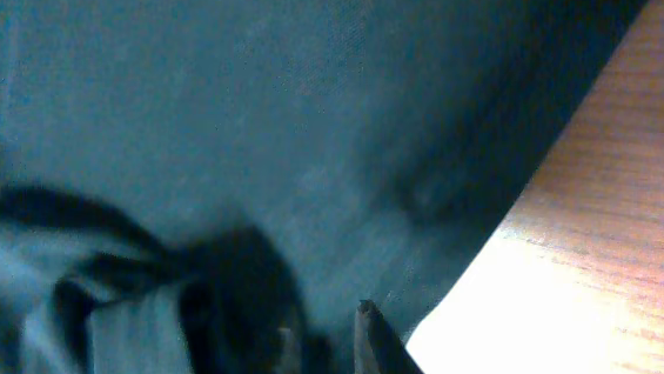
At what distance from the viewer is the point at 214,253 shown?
155mm

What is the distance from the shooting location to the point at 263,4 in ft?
0.383

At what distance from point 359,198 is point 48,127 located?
0.147 m

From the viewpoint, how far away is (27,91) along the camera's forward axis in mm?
165

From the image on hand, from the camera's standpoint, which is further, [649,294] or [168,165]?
[168,165]

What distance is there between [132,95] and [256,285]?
0.291 ft

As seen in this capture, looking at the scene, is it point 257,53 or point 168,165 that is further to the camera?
point 168,165

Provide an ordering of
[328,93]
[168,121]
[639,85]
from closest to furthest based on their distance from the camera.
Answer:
[639,85] < [328,93] < [168,121]

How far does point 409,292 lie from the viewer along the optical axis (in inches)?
5.07

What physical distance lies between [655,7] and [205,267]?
163 mm

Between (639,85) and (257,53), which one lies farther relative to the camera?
(257,53)

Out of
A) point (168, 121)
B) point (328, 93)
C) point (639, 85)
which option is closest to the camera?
point (639, 85)

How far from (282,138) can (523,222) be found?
0.079 metres

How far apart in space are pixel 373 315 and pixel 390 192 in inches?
1.85

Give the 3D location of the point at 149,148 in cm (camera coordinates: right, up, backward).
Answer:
(-7.3, 1.5, -15.1)

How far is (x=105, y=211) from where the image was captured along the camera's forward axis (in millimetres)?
171

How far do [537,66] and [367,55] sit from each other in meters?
0.045

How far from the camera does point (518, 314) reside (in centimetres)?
11.7

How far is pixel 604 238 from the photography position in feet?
0.338

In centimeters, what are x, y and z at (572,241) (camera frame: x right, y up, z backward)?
(6.7, -1.5, -10.6)

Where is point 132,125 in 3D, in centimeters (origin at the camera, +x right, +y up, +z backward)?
(-8.0, 2.5, -15.1)

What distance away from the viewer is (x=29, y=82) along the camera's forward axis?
0.536 ft

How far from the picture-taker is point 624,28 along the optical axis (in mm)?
90
